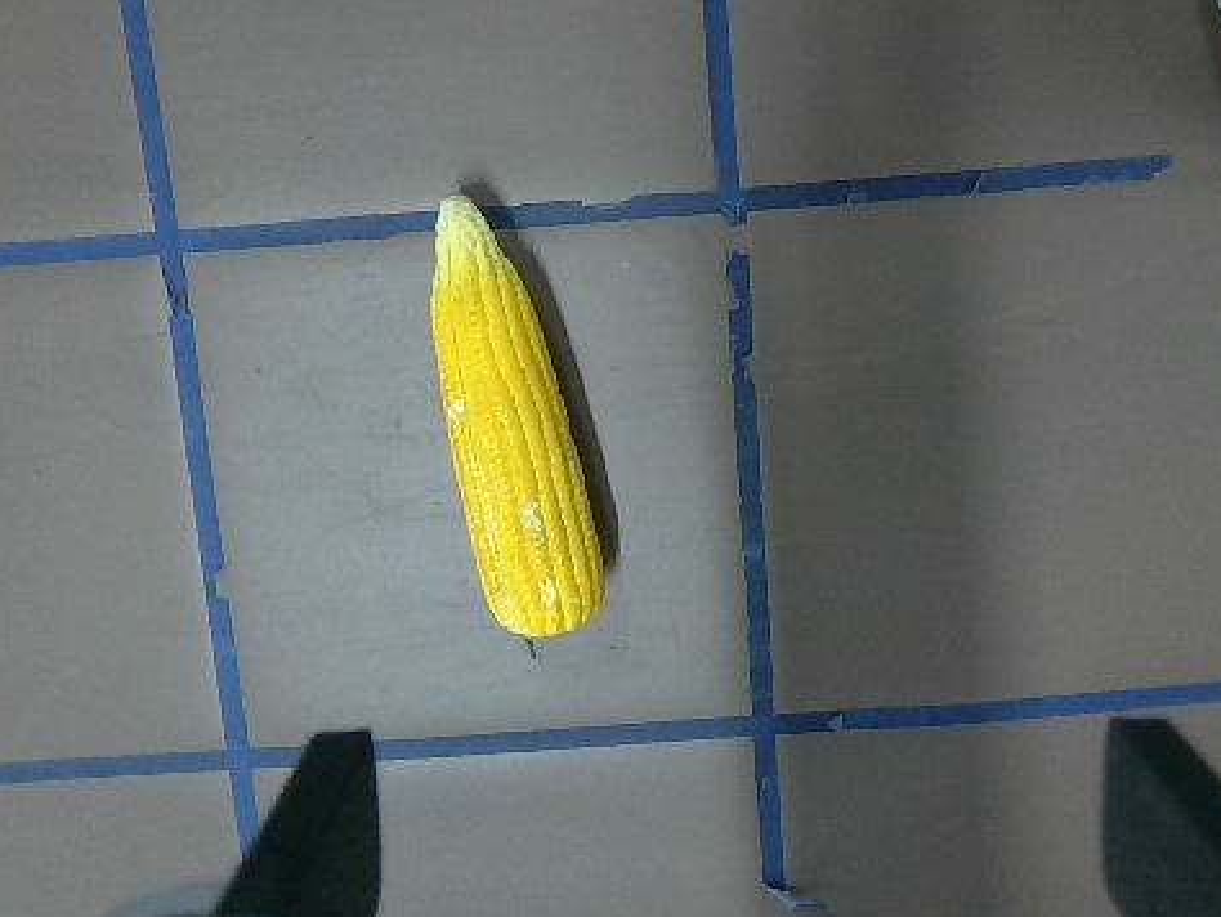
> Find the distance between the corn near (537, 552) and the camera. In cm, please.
50.2 cm
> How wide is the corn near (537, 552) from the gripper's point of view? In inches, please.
1.9 in
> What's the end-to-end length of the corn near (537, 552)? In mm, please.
191 mm
